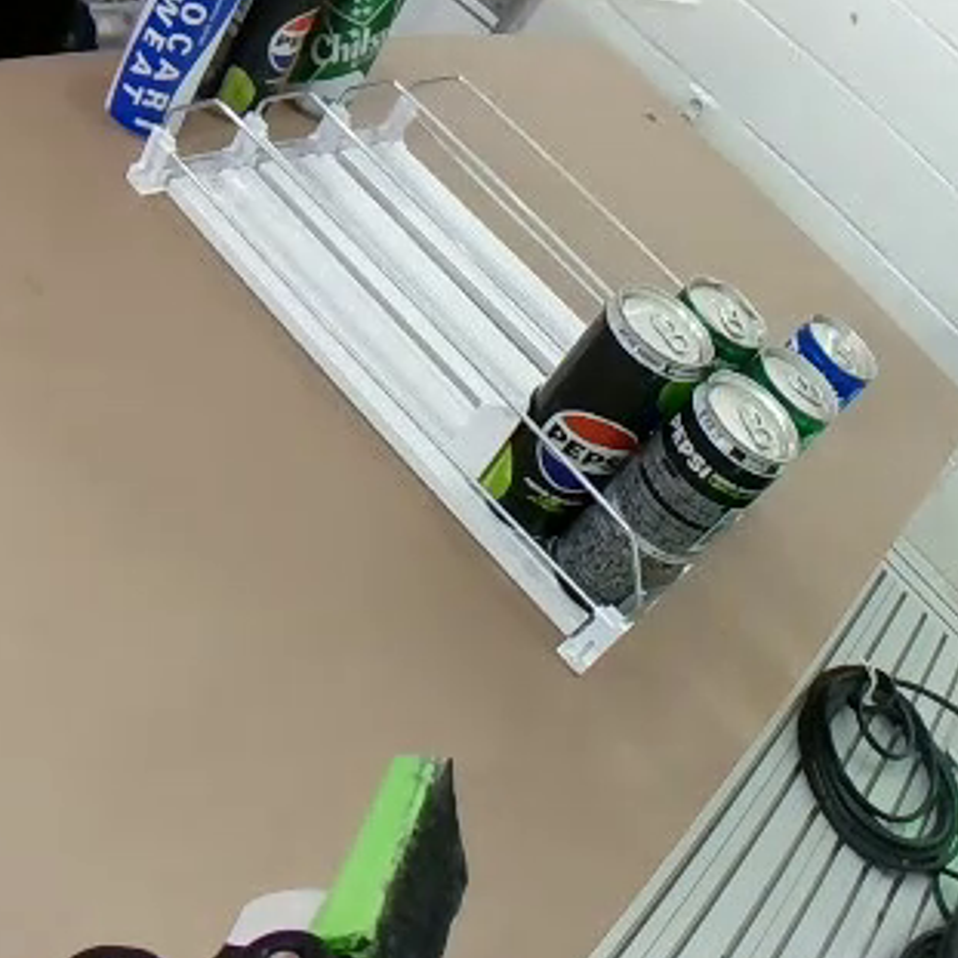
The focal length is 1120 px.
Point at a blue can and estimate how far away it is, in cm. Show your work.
Position in the image: (827, 343)
Edge pixels: (811, 322), (865, 389)
Apparent size = sqrt((865 - 811)^2 + (389 - 322)^2) = 86 px
True size: about 4.9 cm
Depth = focal length * true size / apparent size = 1120 * 4.9 / 86 = 63.8 cm
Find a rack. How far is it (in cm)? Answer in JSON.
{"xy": [395, 241], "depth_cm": 69.4}
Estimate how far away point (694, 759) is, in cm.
55.0
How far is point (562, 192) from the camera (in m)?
0.883
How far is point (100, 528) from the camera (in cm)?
43.9
